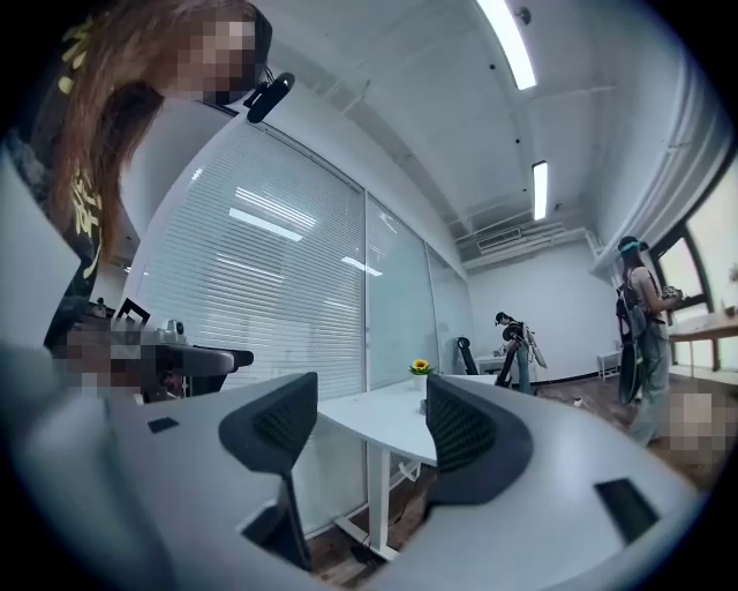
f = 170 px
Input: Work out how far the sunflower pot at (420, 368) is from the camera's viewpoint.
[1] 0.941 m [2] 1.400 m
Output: 1
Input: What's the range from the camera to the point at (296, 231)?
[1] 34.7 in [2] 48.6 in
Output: 1
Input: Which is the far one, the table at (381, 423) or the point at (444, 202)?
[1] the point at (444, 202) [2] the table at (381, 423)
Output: 1
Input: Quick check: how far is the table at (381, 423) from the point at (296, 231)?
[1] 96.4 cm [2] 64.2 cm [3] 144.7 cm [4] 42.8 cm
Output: 1
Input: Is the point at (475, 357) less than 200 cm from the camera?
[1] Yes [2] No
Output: 2
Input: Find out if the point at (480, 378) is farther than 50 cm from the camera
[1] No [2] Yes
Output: 2
